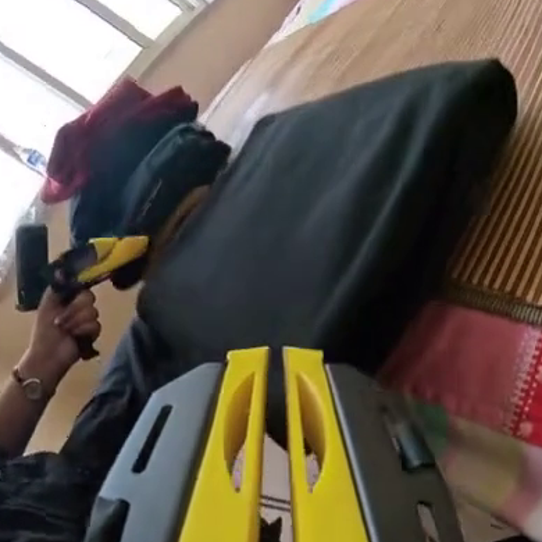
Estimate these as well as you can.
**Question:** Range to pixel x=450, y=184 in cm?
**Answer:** 28.4 centimeters

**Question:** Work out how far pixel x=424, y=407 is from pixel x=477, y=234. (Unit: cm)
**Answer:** 14.7 centimeters

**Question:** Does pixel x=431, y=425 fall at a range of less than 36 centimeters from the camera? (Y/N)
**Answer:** Y

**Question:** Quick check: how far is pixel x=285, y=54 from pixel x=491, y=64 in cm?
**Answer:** 118.7 centimeters

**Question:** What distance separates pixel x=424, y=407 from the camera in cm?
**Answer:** 28.1 centimeters

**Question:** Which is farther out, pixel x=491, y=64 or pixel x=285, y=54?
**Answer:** pixel x=285, y=54

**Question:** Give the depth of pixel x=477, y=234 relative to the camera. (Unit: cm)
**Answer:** 29.4 centimeters

